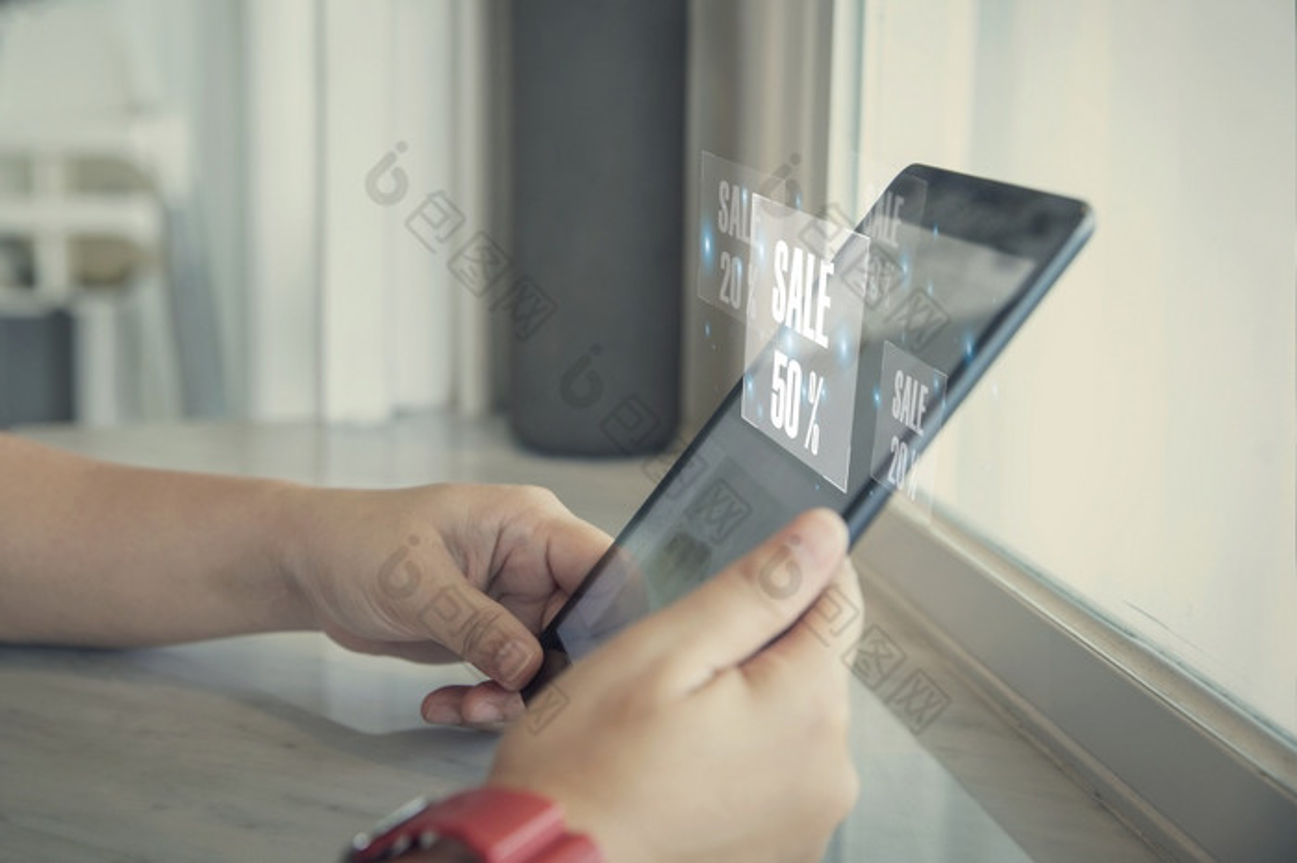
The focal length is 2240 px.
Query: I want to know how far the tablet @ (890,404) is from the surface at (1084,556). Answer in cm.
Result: My estimate is 15.9 cm.
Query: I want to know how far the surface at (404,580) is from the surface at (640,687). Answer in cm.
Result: My estimate is 18.2 cm.
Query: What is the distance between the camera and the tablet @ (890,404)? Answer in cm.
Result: Roughly 57.4 cm from the viewpoint.
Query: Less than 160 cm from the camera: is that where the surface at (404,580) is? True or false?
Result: true
